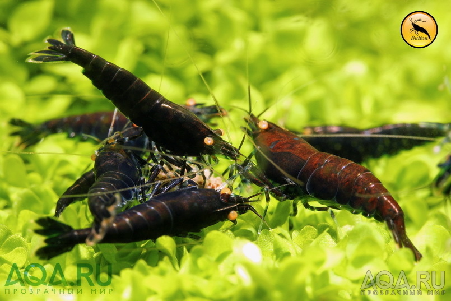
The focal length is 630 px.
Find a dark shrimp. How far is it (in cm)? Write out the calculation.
Pixel: (150, 219)
Endpoints: (36, 251), (250, 200)
Size in the image = √((250 - 36)² + (251 - 200)²) = 220 px
True size ≈ 2.2 cm
Depth = focal length · true size / size in the image = 630 · 2.2 / 220 = 6.3 cm
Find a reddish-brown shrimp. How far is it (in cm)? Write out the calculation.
Pixel: (326, 177)
Endpoints: (247, 130), (420, 254)
Size in the image = √((420 - 247)² + (254 - 130)²) = 213 px
True size ≈ 2.4 cm
Depth = focal length · true size / size in the image = 630 · 2.4 / 213 = 7.1 cm
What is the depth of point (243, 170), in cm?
7.3
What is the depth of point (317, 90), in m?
0.103
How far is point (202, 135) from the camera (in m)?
0.073
